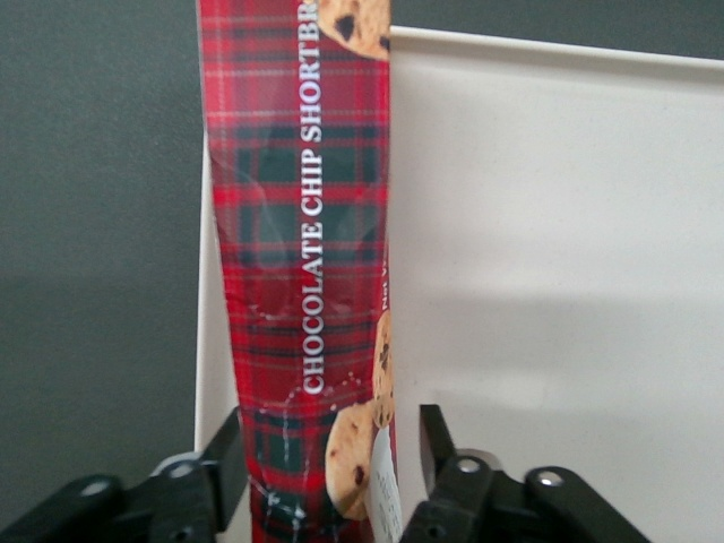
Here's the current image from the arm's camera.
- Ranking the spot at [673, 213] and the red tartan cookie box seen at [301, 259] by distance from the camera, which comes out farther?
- The spot at [673, 213].
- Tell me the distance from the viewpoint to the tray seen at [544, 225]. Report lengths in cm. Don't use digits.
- Nineteen centimetres.
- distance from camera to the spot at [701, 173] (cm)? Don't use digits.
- Nineteen centimetres.
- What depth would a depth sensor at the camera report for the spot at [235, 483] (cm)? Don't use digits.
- Thirteen centimetres.
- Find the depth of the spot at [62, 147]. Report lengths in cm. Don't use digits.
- Seventeen centimetres.
